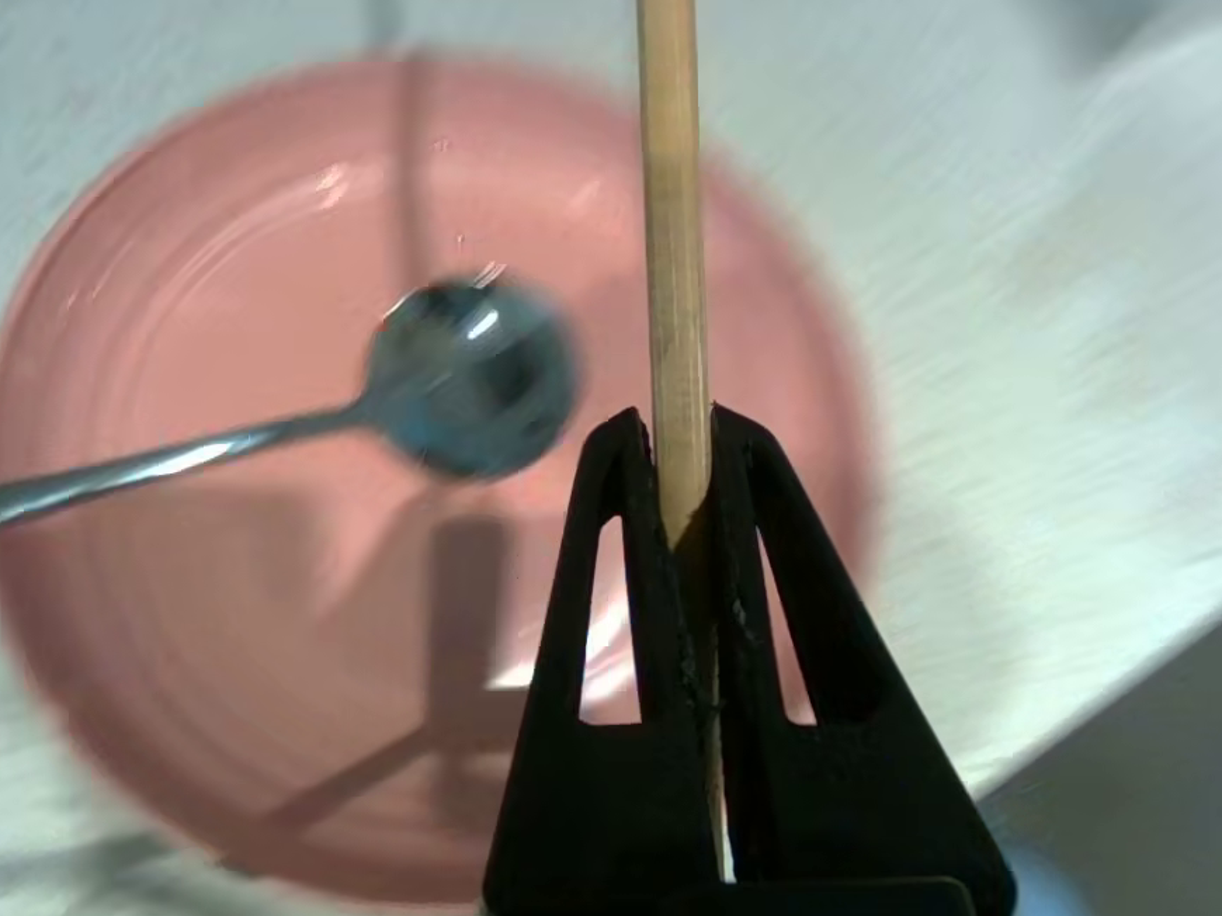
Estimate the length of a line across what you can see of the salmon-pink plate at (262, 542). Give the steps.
Physical span ≈ 18.1 cm
Opposite edges: (163, 823), (433, 62)
Span in pixels = sqrt((433 - 163)^2 + (823 - 62)^2) = 807 px
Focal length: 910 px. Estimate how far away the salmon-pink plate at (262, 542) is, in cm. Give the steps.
Depth = focal length * physical span / span in pixels = 910 * 18.1 / 807 = 20.4 cm
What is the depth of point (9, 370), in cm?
18.9
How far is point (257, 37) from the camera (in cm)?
24.5
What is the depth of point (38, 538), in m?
0.189
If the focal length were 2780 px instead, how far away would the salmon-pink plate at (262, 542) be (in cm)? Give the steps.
Depth = focal length * physical span / span in pixels = 2780 * 18.1 / 807 = 62.4 cm
